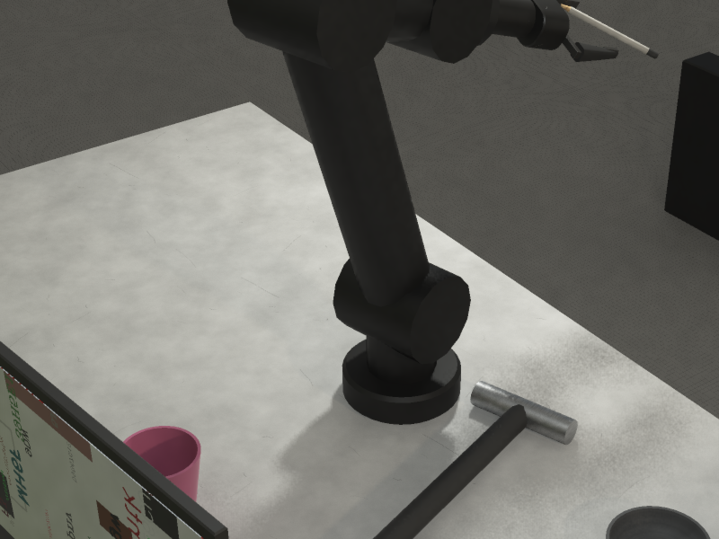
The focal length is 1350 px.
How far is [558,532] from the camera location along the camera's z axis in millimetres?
1239

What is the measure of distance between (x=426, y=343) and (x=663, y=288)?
6.845 feet

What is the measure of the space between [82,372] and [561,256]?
214.4 cm

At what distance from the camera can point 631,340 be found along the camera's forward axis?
3.122 m

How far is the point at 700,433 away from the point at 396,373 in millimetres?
311

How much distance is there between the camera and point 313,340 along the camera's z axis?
1503 millimetres

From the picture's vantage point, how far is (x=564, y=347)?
4.871ft

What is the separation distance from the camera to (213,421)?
138.3 centimetres

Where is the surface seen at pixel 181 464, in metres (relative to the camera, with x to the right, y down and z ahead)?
(-0.167, 0.183, 1.264)

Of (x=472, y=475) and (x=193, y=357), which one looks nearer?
(x=472, y=475)

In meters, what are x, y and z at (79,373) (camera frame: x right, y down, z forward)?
(-0.302, 0.112, 1.457)

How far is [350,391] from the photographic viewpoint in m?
1.384

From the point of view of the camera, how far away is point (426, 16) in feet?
4.078

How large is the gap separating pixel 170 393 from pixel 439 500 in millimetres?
335

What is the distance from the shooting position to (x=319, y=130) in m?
1.168

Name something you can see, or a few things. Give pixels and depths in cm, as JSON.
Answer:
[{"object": "pen", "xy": [610, 31], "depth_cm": 146.3}]

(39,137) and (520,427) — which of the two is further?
(39,137)

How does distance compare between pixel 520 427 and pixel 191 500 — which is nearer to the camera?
pixel 191 500
